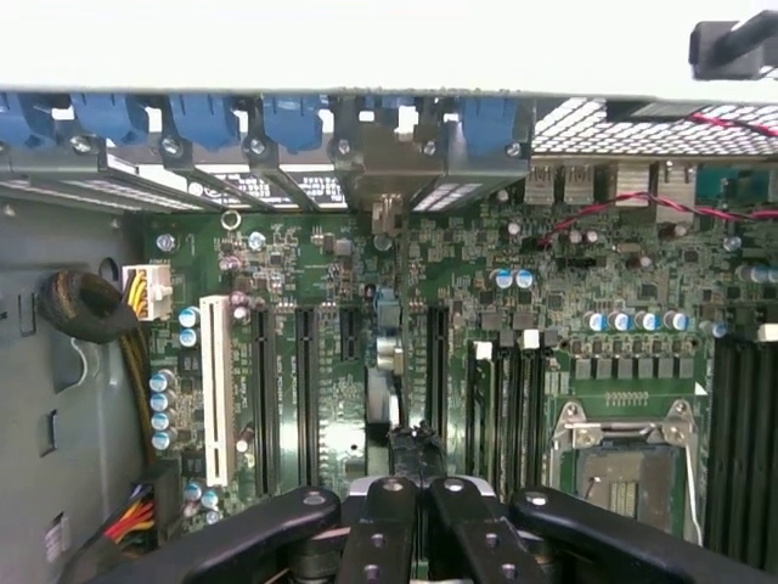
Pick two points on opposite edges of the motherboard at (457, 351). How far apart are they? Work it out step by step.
Real size ≈ 27.2 cm
Endpoints: (151, 344), (712, 358)
Size in pixels = √((712 − 151)² + (358 − 344)²) = 561 px
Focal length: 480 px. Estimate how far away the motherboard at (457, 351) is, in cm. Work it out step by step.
Distance from the camera = focal length × real size / size in pixels = 480 × 27.2 / 561 = 23.3 cm
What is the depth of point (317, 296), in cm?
22.4
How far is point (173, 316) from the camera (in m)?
0.221
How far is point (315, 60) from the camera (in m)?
0.072
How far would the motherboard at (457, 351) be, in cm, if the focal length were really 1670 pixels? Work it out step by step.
Distance from the camera = focal length × real size / size in pixels = 1670 × 27.2 / 561 = 81.0 cm
